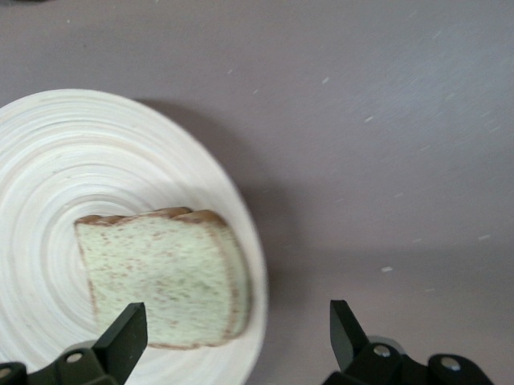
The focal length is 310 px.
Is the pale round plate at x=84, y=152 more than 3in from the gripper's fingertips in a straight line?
Yes.
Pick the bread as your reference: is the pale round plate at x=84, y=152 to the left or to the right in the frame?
Left.
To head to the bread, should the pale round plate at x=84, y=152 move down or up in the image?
Down.
